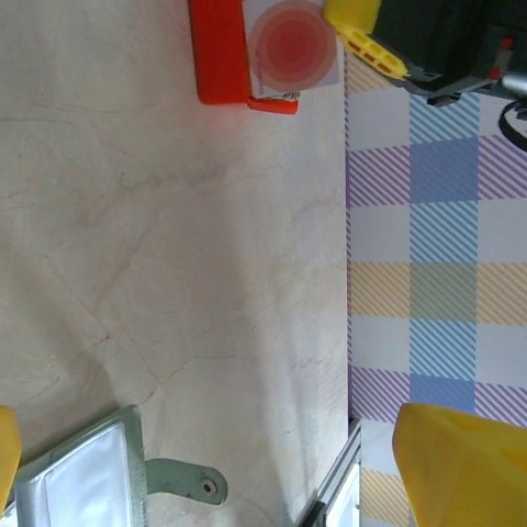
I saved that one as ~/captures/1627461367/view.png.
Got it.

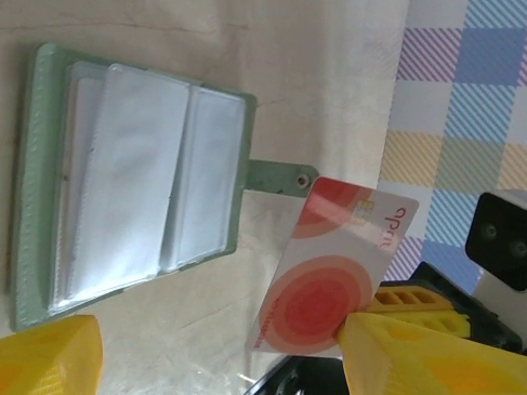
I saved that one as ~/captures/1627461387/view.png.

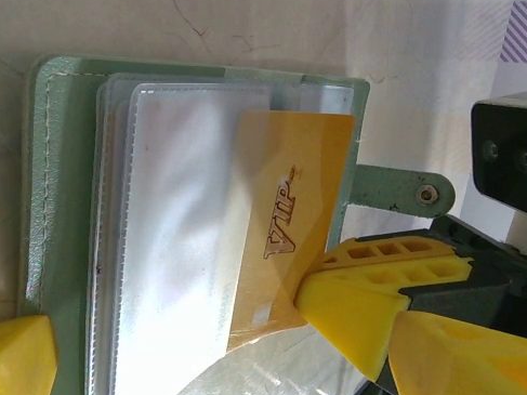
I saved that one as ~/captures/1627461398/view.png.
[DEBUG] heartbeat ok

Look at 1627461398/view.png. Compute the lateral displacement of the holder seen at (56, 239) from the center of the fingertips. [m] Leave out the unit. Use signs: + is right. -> -0.034
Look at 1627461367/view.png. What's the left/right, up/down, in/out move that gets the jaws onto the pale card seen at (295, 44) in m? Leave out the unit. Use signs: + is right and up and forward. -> (0.058, 0.079, 0.233)
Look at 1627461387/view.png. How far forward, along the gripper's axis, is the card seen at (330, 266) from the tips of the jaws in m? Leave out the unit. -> 0.078
